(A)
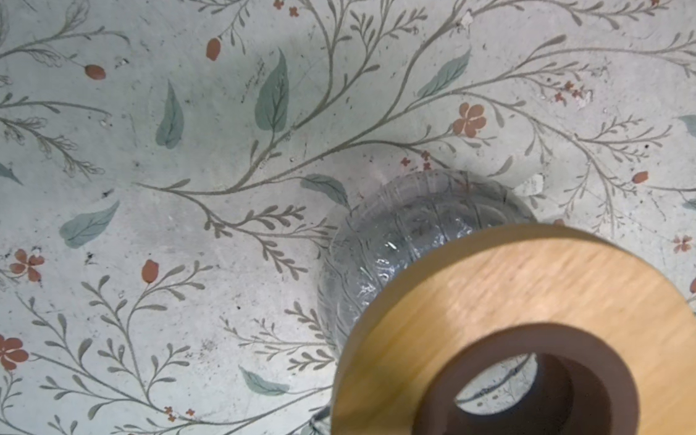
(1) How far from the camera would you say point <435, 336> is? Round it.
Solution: 10 centimetres from the camera.
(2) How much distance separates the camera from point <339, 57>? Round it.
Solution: Close to 18 centimetres.
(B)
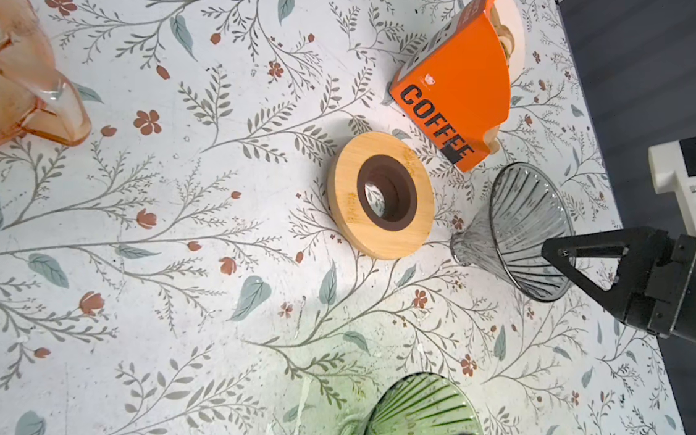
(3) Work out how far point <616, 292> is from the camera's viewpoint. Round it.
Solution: It's about 30 centimetres away.
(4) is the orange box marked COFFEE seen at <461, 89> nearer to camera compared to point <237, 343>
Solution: No
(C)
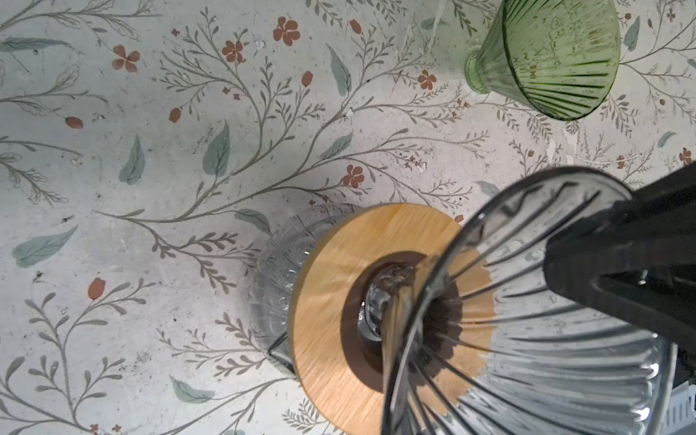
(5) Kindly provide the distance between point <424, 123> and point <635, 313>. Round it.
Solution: It comes to 21 centimetres.
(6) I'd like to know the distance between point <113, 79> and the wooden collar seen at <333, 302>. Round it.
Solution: Somewhere around 17 centimetres.
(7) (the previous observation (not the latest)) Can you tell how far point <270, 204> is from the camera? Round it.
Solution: 31 centimetres, roughly.
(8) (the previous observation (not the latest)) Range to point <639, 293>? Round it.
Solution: Looks like 29 centimetres.
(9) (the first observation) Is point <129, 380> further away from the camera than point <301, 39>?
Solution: Yes
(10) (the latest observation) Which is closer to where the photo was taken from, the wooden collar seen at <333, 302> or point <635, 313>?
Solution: That's point <635, 313>.
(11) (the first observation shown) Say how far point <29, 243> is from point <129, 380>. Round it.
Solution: Best guess: 8 centimetres.
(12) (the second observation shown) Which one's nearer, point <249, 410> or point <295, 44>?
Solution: That would be point <249, 410>.
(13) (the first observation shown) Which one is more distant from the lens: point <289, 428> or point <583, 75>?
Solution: Point <289, 428> is deeper.
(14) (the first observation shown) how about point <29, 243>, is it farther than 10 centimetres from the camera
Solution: Yes
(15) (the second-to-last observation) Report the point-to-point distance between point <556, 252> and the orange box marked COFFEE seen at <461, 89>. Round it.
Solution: 15 centimetres
